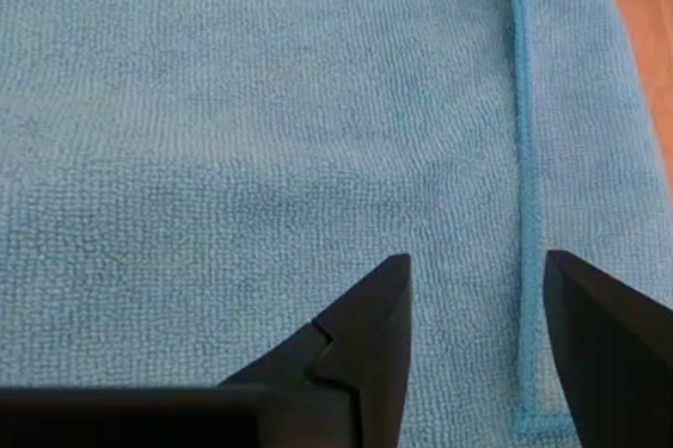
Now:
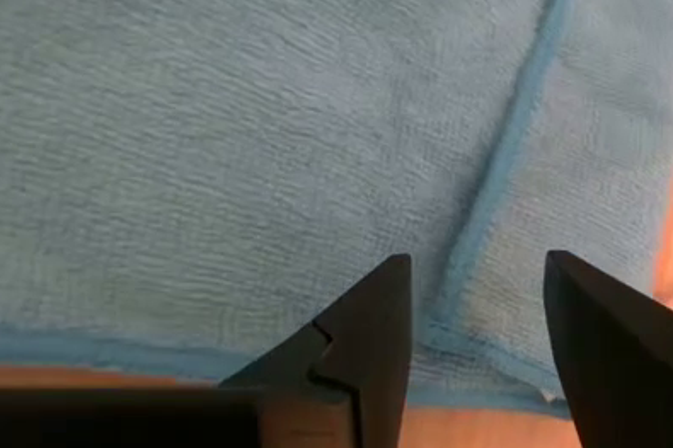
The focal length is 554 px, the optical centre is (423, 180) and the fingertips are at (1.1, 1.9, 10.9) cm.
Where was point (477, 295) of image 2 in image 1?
[547, 379]
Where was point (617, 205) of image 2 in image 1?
[632, 265]
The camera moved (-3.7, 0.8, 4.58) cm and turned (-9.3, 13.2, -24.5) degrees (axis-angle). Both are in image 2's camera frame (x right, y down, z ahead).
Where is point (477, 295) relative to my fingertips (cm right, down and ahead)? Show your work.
In image 1: (547, 379)
Lens distortion: small
With the camera's turn undone = (547, 379) rotated by (9.3, -13.2, 24.5) degrees = (349, 288)
Parallax in x = 349 - 477 = -128 px
Pixels from centre = 349 - 423 = -74 px
Depth = (focal length · move right - pixels from centre · move ahead) / parallax = (554 · (-3.7) - (-74) · 4.58) / (-128) = (-2049.8 - (-338.92)) / (-128) = -1710.88 / (-128) = 13.4 cm
Right of the camera = (x - centre x) · depth / focal length = (477 - 423) · 13.4 / 554 = 1.3 cm
Down from the camera = (y - centre y) · depth / focal length = (295 - 180) · 13.4 / 554 = 2.8 cm
From the fingertips = (right, down, depth) - fingertips = (1.3, 2.8, 13.4) - (1.1, 1.9, 10.9) = (0.2, 0.9, 2.5) cm
Between the fingers? no
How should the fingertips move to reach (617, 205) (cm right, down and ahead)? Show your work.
In image 1: (632, 265)
Lens distortion: small
With the camera's turn undone = (632, 265) rotated by (9.3, -13.2, 24.5) degrees = (465, 222)
Parallax in x = 465 - 617 = -152 px
Pixels from centre = 465 - 423 = 42 px
Depth = (focal length · move right - pixels from centre · move ahead) / parallax = (554 · (-3.7) - 42 · 4.58) / (-152) = (-2049.8 - 192.36) / (-152) = -2242.16 / (-152) = 14.8 cm
Right of the camera = (x - centre x) · depth / focal length = (617 - 423) · 14.8 / 554 = 5.2 cm
Down from the camera = (y - centre y) · depth / focal length = (205 - 180) · 14.8 / 554 = 0.7 cm
From the fingertips = (right, down, depth) - fingertips = (5.2, 0.7, 14.8) - (1.1, 1.9, 10.9) = (4.1, -1.2, 3.9) cm
Between the fingers? no
